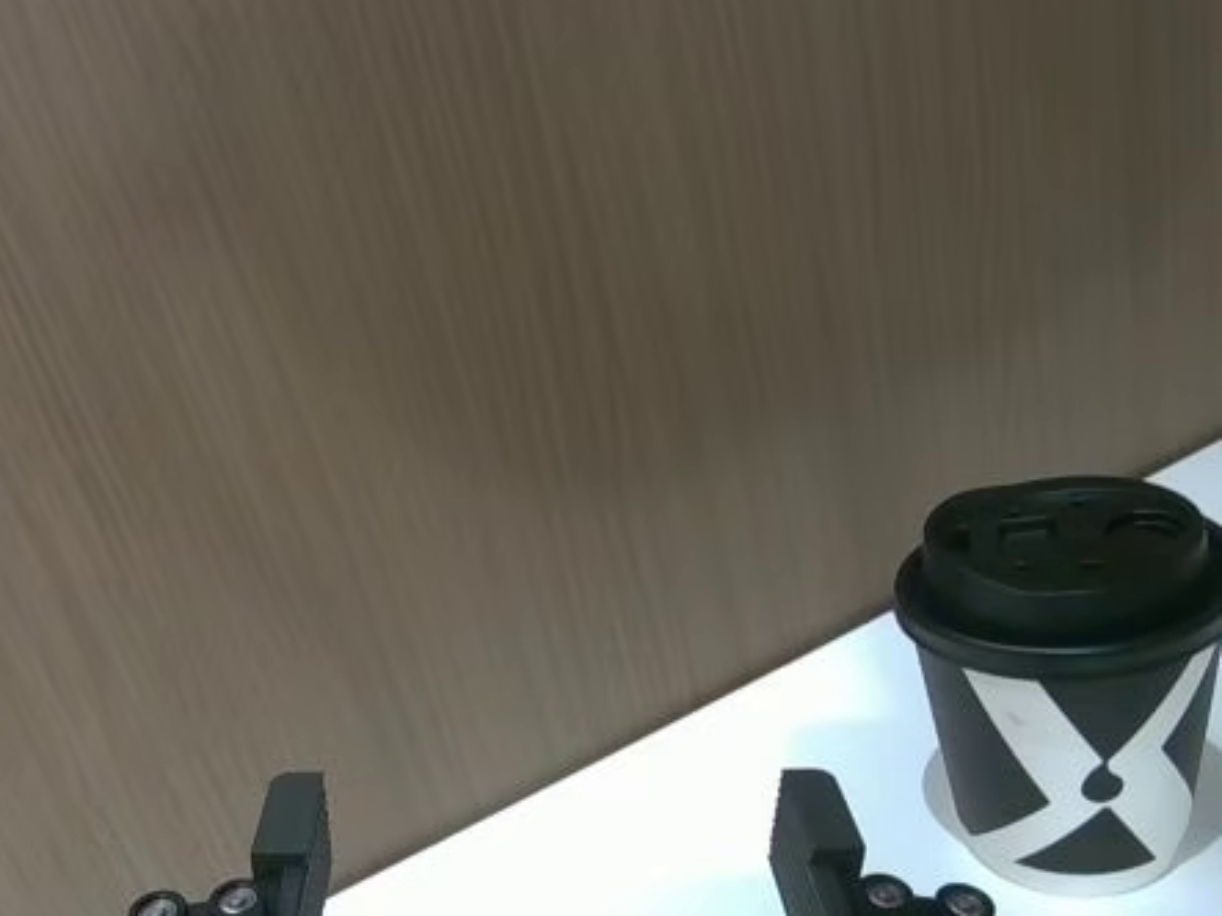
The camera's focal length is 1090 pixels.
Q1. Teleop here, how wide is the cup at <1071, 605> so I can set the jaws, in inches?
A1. The cup at <1071, 605>: about 3.1in.

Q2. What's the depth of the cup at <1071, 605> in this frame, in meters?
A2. Around 0.277m.

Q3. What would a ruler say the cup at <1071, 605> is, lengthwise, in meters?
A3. Around 0.123m, longest side.

